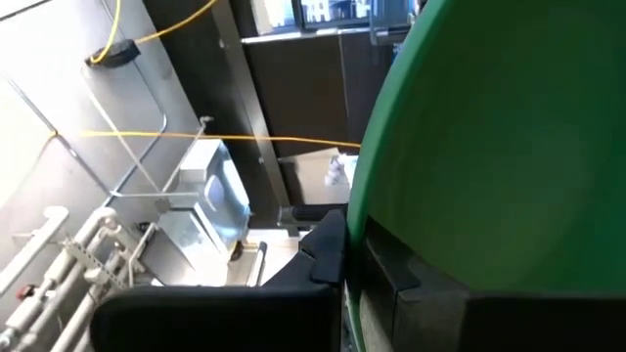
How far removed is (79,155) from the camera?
2.273m

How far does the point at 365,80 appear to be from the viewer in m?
3.139

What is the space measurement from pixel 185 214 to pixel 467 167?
3.118 m

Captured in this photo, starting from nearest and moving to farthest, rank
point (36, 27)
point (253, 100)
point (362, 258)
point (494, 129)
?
point (362, 258) → point (494, 129) → point (36, 27) → point (253, 100)

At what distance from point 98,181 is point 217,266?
1524 mm

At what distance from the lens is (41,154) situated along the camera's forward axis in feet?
6.676

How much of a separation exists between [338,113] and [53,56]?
2396 mm

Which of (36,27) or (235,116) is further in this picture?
(235,116)

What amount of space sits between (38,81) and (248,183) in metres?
2.408

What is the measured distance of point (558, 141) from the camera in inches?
5.09

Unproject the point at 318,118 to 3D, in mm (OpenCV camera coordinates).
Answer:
(29, -658, 3463)

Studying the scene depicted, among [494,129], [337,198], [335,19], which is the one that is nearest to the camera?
[494,129]

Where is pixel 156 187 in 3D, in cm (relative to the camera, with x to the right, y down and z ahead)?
(-151.9, 7.9, 301.4)

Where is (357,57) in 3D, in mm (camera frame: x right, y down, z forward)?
(400, -1166, 3020)

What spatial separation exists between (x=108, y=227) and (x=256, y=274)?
66.64 inches

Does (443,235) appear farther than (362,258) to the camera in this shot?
Yes

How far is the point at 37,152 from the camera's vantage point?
2.014 meters

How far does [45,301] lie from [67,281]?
0.146 meters

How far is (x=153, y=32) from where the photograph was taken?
3.045 meters

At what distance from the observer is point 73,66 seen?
2.263 meters

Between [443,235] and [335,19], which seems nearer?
[443,235]

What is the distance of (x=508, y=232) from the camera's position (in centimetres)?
14.4

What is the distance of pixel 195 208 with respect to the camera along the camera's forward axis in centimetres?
297.6
